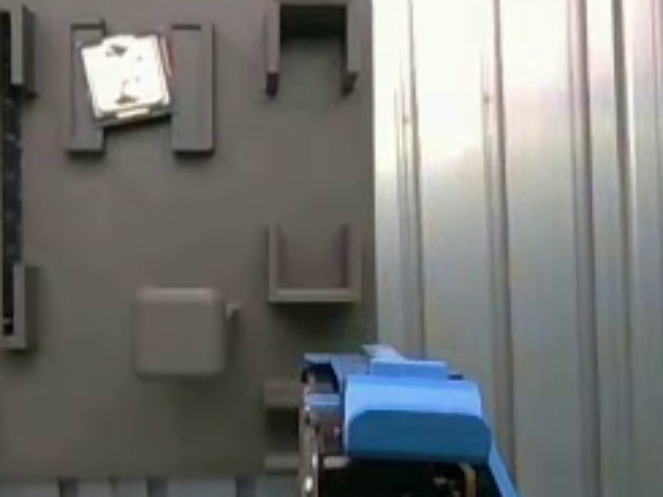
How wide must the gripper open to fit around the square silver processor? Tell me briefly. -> 3.5 centimetres or so.
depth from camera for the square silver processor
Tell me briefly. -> Its depth is about 46.0 centimetres.
